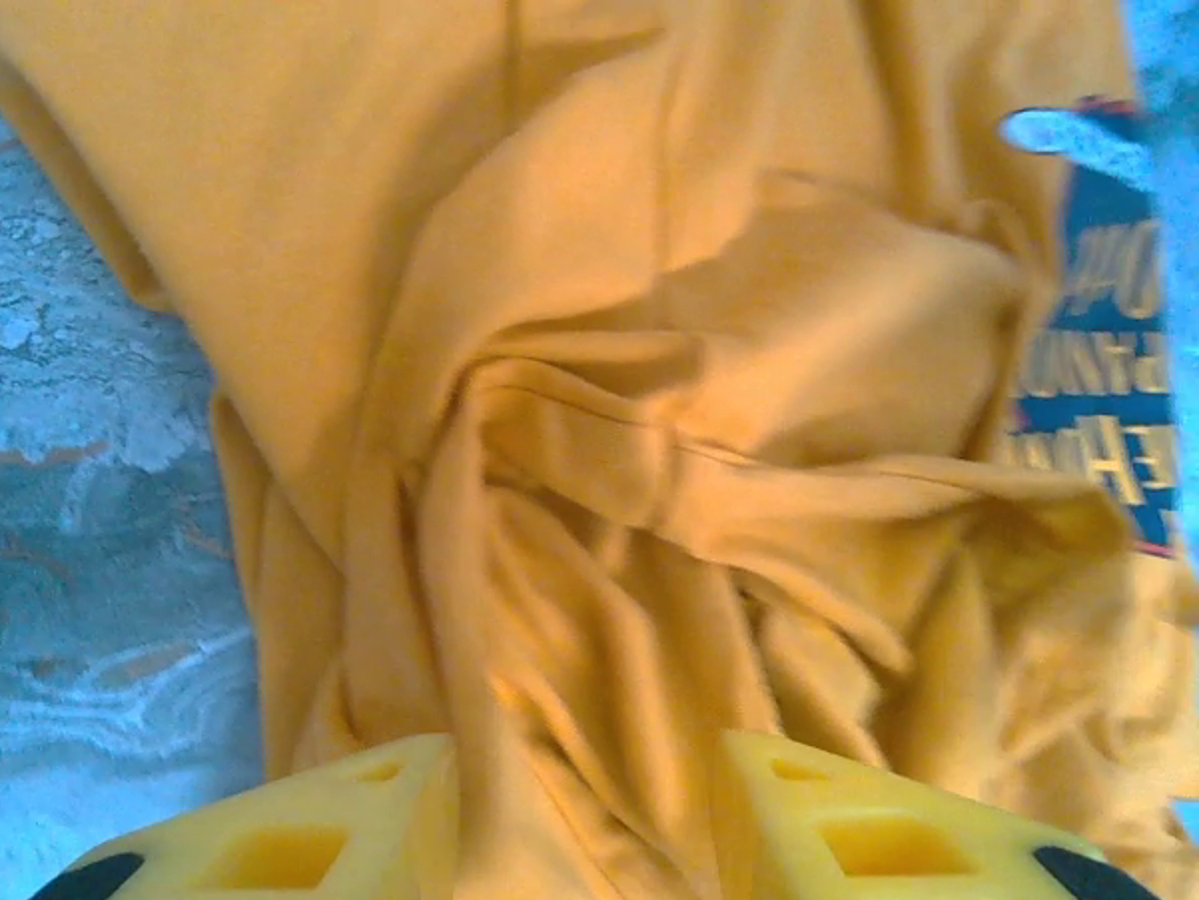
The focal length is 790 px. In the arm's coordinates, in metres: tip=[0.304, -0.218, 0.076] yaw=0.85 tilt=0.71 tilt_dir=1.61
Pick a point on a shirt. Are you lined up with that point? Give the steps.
Shirt: at (621, 400)
Where the gripper would land if lowered vertically: (487, 721)
Offset right in the picture ≈ 0.022 m
Offset up in the picture ≈ 0.049 m
Picture right, in the arm's axes = (cos(yaw), sin(yaw)) = (cos(0.85), sin(0.85)) = (0.660, 0.751)
Picture up, in the arm's axes = (-sin(yaw), cos(yaw)) = (-0.751, 0.660)
Move = offset right × picture right + offset up × picture up = 0.022 × (0.660, 0.751) + 0.049 × (-0.751, 0.660) = (-0.022, 0.049) m
Goal = tip + move = (0.304, -0.218) + (-0.022, 0.049) = (0.282, -0.169) m
Length of the move = √((-0.022)² + 0.049²) = 0.054 m
Lined up (within 0.02 m)? 0.054 ≥ 0.02, so no
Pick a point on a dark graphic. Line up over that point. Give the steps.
Dark graphic: at (1100, 360)
Where the gripper would land if lowered vertically: (487, 721)
Offset right in the picture ≈ 0.238 m
Offset up in the picture ≈ 0.079 m
Picture right, in the arm's axes = (cos(yaw), sin(yaw)) = (cos(0.85), sin(0.85)) = (0.660, 0.751)
Picture up, in the arm's axes = (-sin(yaw), cos(yaw)) = (-0.751, 0.660)
Move = offset right × picture right + offset up × picture up = 0.238 × (0.660, 0.751) + 0.079 × (-0.751, 0.660) = (0.098, 0.231) m
Goal = tip + move = (0.304, -0.218) + (0.098, 0.231) = (0.402, 0.013) m
Length of the move = √(0.098² + 0.231²) = 0.251 m
Lined up to begin with (within 0.02 m)? 0.251 ≥ 0.02, so no
